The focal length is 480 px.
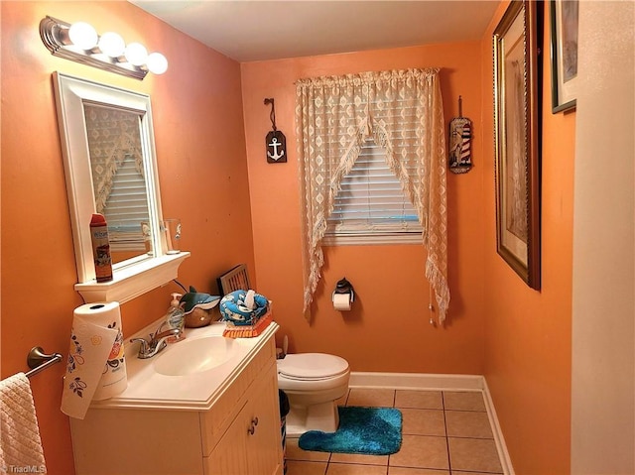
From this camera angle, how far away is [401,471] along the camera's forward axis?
246 cm

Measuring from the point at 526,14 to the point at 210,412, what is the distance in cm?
164

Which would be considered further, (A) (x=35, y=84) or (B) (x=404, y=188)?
(B) (x=404, y=188)

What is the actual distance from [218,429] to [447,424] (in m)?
1.72

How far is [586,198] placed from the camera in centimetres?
98

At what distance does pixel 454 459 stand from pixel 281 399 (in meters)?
0.97

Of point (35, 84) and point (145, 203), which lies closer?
point (35, 84)

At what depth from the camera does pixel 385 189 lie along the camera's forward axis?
10.3ft

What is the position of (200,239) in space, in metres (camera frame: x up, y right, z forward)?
(-0.01, -0.62, 2.57)

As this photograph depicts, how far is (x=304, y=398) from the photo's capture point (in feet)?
9.00

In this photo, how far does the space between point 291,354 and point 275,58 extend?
6.33 feet

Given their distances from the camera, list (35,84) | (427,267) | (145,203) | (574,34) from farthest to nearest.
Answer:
(427,267)
(145,203)
(35,84)
(574,34)

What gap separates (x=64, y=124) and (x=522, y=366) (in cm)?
194

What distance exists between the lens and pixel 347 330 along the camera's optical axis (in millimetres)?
3352

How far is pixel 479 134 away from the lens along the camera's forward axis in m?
2.96

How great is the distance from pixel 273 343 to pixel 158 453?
0.75 metres

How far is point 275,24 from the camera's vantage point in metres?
2.39

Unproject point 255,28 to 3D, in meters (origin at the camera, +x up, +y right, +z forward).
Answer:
(1.05, -0.31, 2.43)

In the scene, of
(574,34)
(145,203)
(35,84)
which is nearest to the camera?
(574,34)

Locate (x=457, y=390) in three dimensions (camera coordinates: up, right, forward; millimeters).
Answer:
(-1035, 951, 3266)

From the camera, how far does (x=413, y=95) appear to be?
9.69 ft

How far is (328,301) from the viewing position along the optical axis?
333 cm
